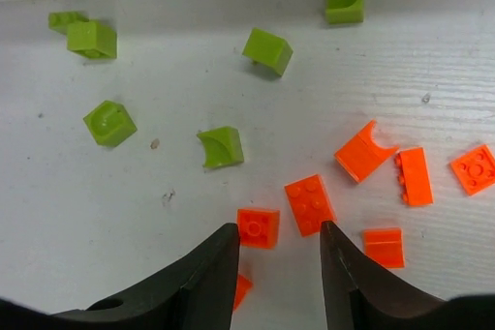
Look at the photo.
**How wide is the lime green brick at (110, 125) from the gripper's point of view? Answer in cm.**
Maybe 2.0 cm.

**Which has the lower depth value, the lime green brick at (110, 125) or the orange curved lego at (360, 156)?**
The orange curved lego is closer to the camera.

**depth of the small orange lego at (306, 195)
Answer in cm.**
Maybe 16.6 cm.

